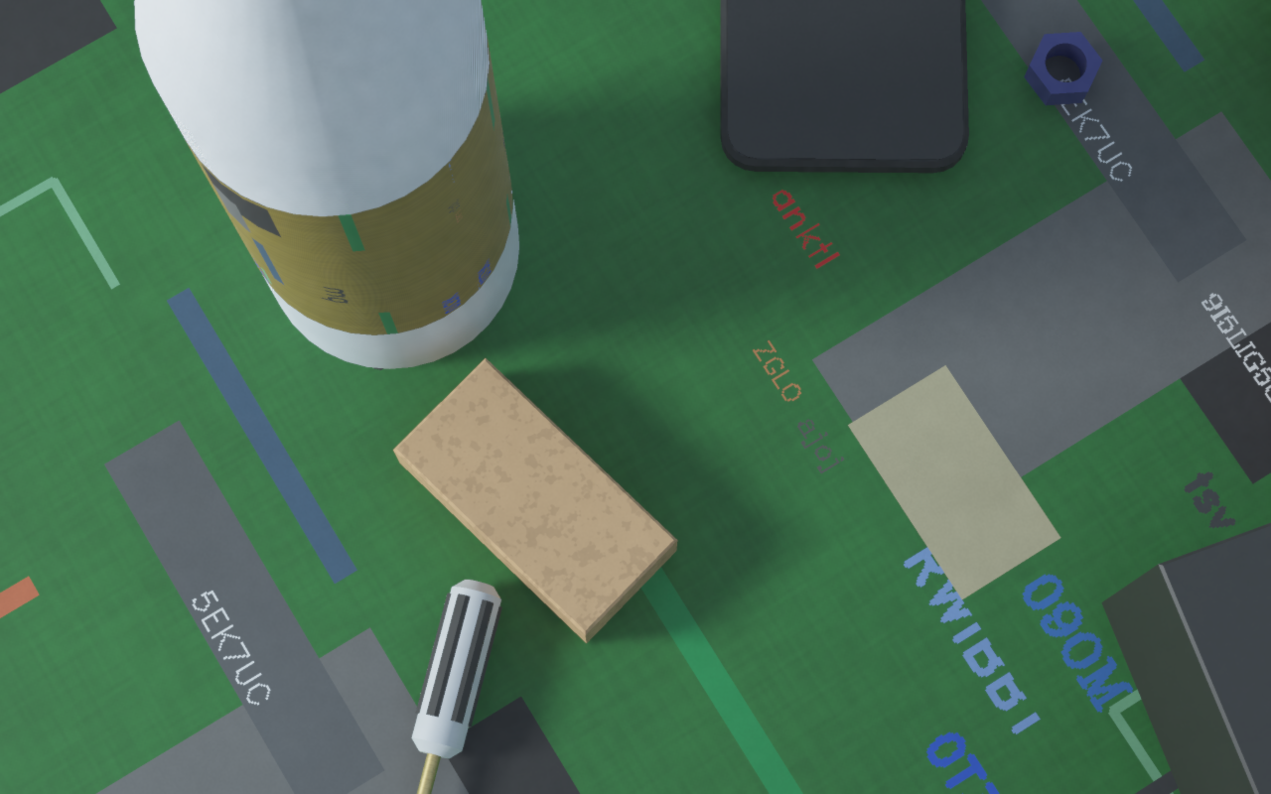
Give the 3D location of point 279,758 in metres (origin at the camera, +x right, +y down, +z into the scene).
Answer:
(-0.102, 0.103, 0.651)

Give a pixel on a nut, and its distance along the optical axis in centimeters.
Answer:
(1072, 51), 69.3 centimeters

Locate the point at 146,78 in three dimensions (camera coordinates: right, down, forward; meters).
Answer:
(-0.149, -0.097, 0.697)

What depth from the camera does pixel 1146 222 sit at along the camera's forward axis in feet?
2.254

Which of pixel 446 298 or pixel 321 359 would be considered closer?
pixel 446 298

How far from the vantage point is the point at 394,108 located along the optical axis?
490 millimetres

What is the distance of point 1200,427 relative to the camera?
0.673 meters

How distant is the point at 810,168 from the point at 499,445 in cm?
12.8

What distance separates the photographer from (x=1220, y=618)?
1.920ft

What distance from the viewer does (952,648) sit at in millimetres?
658

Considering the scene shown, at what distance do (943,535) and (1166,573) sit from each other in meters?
0.091

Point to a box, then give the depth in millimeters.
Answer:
(536,500), 647 millimeters

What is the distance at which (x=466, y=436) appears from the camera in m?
0.651

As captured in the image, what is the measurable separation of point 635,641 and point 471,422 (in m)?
0.079

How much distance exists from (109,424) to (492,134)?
177 mm

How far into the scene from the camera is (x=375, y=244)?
557mm

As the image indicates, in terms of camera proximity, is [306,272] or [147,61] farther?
[306,272]

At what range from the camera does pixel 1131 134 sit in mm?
693

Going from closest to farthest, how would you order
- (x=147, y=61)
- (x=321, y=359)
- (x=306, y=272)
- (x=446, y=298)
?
(x=147, y=61) → (x=306, y=272) → (x=446, y=298) → (x=321, y=359)
